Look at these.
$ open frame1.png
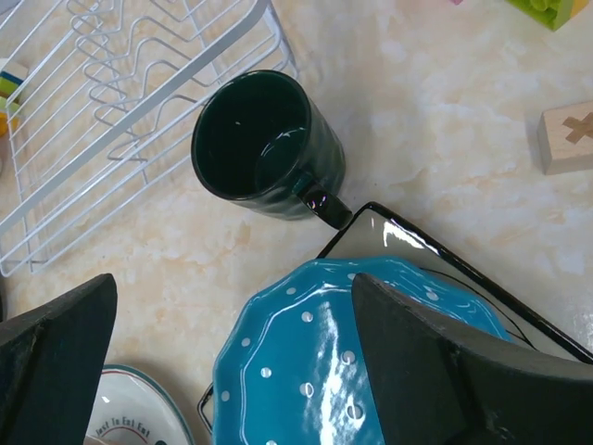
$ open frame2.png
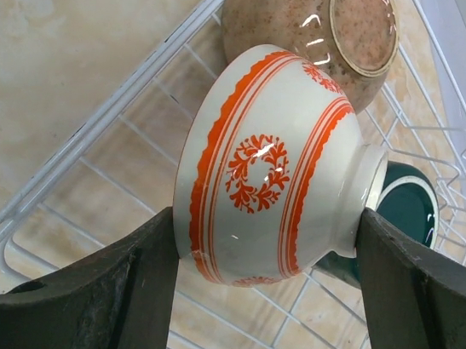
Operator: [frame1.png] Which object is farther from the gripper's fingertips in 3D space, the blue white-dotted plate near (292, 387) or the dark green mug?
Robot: dark green mug
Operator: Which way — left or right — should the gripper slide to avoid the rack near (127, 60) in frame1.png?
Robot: right
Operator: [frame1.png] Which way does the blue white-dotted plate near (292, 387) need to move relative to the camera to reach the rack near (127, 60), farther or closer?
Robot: farther
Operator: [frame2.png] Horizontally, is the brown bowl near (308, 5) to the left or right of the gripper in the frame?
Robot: right
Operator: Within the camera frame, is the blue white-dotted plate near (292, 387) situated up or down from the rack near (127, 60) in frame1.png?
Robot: down
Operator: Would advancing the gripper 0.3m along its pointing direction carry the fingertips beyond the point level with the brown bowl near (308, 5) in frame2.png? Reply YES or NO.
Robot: YES.
